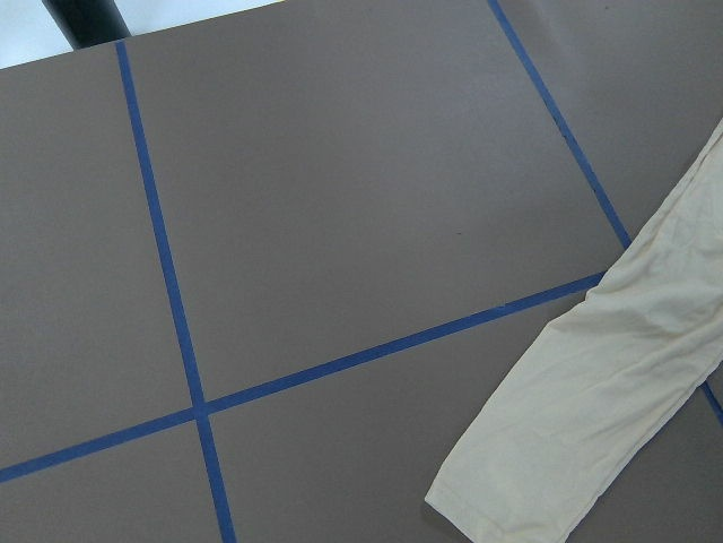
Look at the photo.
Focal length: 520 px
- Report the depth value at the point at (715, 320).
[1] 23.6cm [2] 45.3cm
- [2]
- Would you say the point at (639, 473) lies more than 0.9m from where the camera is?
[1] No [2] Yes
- [1]
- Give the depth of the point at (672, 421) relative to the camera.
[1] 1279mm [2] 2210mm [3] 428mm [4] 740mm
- [3]
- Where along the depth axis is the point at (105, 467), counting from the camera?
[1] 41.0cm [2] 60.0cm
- [1]
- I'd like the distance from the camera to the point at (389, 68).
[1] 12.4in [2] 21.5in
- [2]
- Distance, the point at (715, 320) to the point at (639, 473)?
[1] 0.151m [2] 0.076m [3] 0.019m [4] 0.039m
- [1]
